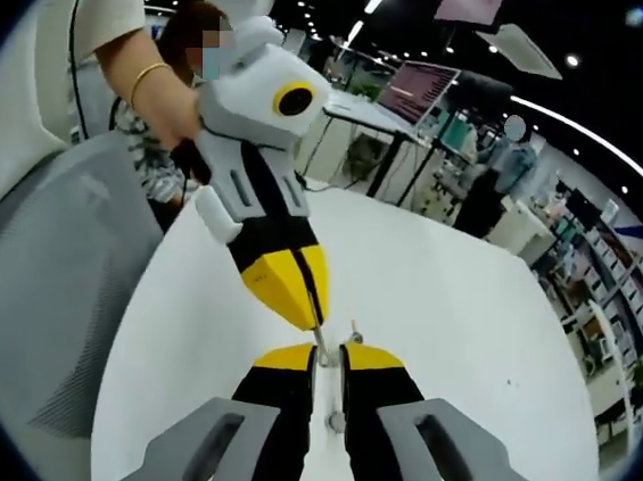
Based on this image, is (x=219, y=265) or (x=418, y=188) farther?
(x=418, y=188)

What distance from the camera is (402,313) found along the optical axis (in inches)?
13.33

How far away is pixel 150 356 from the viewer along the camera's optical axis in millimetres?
173

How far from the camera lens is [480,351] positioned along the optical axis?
32.2cm

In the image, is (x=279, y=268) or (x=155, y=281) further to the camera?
(x=155, y=281)

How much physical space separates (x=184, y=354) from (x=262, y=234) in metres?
0.171

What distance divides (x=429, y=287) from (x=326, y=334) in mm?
240

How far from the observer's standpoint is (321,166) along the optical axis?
205.0 cm

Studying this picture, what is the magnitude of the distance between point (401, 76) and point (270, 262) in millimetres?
880

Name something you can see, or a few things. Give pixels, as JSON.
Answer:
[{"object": "thin cotter pin", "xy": [321, 337]}]

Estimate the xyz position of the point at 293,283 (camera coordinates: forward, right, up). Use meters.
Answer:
(0.123, -0.015, -0.022)

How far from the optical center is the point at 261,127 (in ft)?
0.458

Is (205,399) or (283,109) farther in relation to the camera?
(205,399)

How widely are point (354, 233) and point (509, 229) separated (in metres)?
3.391

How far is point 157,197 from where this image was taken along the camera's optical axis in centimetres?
63.1

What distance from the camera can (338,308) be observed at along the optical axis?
30.8 cm

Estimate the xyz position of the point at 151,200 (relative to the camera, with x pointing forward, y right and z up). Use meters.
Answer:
(0.618, -0.534, 0.124)

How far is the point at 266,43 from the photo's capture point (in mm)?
108
